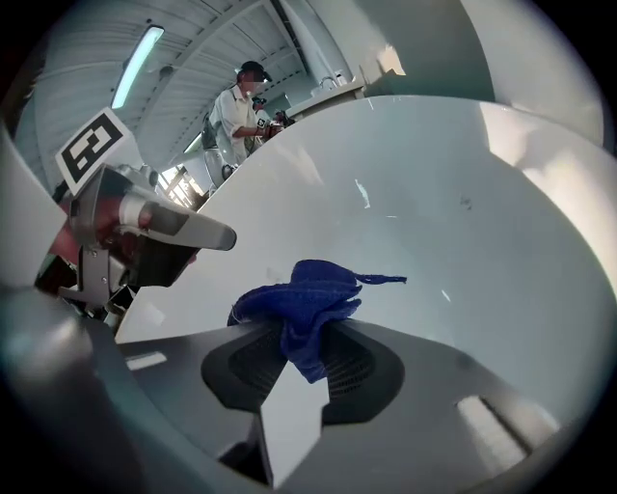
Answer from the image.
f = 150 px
<question>The spot at [308, 370] closer than the spot at [416, 323]?</question>
<answer>yes</answer>
<question>Locate the cloth with one point. (Use "unknown" if it's out of view.)</question>
<answer>[303, 303]</answer>
<question>Estimate the camera's range to the spot at [299, 351]. Measure in mm. Number only.</question>
<answer>94</answer>
